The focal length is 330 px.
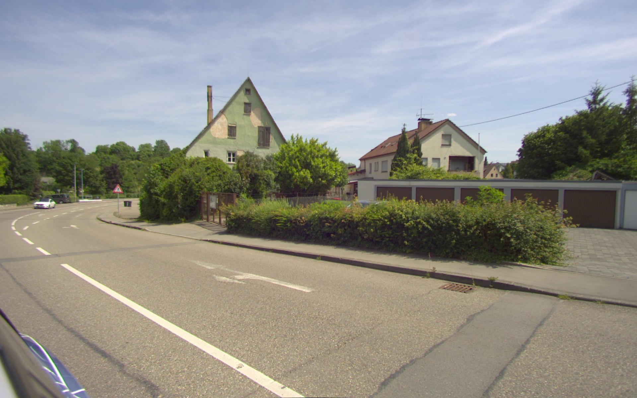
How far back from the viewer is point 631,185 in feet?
56.9

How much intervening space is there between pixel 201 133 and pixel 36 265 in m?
23.5

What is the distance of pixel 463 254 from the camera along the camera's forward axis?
7371mm

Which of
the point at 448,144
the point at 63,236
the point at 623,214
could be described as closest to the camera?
the point at 63,236

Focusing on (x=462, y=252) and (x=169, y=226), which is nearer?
(x=462, y=252)

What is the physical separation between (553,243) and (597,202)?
14590 millimetres

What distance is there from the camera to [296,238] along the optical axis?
36.7 feet

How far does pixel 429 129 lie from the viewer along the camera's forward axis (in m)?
36.4

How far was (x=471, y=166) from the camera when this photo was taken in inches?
1494

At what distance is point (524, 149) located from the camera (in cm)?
2587

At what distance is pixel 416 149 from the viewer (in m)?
28.5

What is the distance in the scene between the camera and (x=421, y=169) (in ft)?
86.5

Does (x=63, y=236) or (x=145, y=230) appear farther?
(x=145, y=230)

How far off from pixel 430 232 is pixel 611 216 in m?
16.5

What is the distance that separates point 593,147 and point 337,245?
23.5 metres

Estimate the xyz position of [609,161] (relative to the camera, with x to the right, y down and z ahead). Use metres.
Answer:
(19.10, -2.28, 21.32)

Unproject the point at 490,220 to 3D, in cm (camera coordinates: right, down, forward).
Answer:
(377, 46, 705)

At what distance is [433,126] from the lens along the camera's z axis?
121ft

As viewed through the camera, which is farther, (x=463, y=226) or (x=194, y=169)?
(x=194, y=169)

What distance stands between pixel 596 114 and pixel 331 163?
1850cm

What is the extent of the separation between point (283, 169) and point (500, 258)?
66.6ft

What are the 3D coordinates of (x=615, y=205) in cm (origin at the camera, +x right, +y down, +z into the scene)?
(1599, 40, 1754)

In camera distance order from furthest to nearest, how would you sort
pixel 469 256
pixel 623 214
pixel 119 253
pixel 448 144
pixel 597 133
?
pixel 448 144 > pixel 597 133 > pixel 623 214 > pixel 119 253 > pixel 469 256
